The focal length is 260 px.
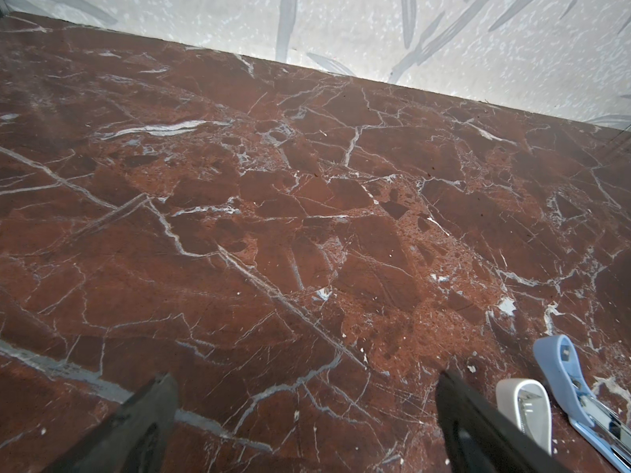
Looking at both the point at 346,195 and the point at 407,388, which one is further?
the point at 346,195

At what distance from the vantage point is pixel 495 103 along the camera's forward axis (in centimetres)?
55.0

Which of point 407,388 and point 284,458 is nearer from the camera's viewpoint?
point 284,458

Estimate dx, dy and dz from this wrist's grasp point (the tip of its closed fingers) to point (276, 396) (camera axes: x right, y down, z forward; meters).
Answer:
(-0.020, 0.043, 0.072)

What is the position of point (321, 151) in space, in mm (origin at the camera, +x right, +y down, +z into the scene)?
(6, -94, 312)

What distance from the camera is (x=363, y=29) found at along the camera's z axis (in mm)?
427

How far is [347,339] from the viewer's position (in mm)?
197

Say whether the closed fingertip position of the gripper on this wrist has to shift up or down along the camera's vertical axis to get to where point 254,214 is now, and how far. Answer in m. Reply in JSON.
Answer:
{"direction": "up", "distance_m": 0.069}

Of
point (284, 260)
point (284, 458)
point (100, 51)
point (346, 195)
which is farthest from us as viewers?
point (100, 51)

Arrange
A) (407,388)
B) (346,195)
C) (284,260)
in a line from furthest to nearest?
(346,195) → (284,260) → (407,388)

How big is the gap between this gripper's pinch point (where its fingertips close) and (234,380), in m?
0.09

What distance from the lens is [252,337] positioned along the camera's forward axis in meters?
0.18

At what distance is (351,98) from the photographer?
0.40 meters

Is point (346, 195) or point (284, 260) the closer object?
point (284, 260)

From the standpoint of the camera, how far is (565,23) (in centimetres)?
45.9

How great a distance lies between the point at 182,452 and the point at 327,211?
19.7cm

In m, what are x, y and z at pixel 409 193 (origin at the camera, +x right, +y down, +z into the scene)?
(0.106, -0.046, 0.307)

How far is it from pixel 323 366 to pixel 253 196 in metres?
0.15

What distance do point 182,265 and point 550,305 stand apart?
33.4 centimetres

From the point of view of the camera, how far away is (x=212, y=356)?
0.17 m

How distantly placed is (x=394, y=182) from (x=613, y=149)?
1.696ft

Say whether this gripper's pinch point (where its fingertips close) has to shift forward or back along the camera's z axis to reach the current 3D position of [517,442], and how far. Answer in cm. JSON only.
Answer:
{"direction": "back", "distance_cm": 3.0}

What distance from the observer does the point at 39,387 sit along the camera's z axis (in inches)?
5.49

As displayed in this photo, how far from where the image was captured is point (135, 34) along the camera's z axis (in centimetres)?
35.7

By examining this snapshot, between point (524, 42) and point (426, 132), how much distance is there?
278 mm

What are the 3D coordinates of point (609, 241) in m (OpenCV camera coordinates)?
(0.369, 0.005, 0.349)

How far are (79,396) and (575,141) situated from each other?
0.74 m
